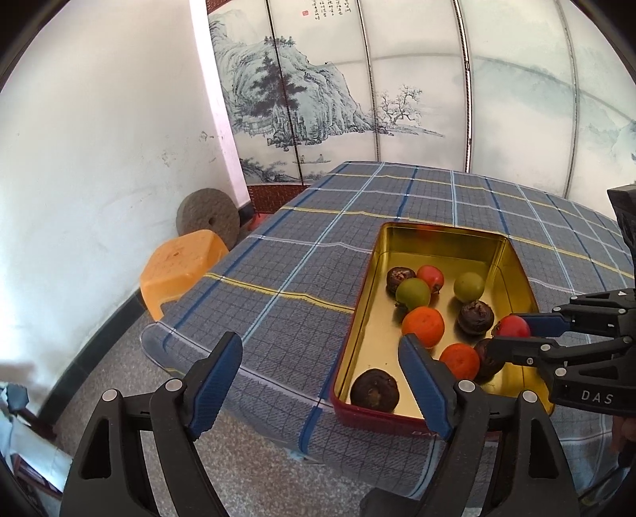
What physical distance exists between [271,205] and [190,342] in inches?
62.03

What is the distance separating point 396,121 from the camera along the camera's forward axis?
0.95 m

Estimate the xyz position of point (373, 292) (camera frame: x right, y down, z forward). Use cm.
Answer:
(6.2, 2.7, 27.1)

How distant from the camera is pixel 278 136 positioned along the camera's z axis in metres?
1.32

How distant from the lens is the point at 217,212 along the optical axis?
1504mm

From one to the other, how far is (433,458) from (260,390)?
16.1 centimetres

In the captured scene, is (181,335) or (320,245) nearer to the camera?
(181,335)

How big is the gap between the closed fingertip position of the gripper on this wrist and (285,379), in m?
0.11

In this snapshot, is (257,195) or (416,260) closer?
(416,260)

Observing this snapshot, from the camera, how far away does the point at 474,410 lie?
57 mm

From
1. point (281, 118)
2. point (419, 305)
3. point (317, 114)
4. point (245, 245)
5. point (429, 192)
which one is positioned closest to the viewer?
point (419, 305)

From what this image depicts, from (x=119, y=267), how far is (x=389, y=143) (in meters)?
1.61

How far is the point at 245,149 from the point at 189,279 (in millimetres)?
1184

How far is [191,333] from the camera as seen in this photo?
0.865 feet

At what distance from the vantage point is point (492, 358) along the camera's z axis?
0.13 meters

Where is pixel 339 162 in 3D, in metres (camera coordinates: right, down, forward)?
(0.114, -0.598, 1.275)

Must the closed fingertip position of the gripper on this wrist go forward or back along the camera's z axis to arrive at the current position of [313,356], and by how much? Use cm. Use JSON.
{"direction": "forward", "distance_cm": 9.4}

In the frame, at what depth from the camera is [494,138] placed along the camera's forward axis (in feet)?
2.18

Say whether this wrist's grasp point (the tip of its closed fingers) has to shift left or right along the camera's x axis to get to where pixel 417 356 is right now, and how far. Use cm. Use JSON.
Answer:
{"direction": "right", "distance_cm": 4.2}

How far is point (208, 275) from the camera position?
0.35 meters

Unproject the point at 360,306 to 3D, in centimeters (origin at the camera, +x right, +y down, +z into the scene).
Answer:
(3.7, 3.3, 21.2)

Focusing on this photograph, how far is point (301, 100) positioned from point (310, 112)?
0.09m

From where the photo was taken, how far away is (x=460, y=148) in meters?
0.79

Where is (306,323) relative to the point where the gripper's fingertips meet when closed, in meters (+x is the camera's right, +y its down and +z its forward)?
(-0.013, 0.024, 0.127)

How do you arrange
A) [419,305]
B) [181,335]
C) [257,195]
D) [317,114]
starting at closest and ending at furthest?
[419,305], [181,335], [317,114], [257,195]

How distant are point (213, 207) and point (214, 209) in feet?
0.04

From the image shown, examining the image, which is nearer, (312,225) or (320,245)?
(320,245)
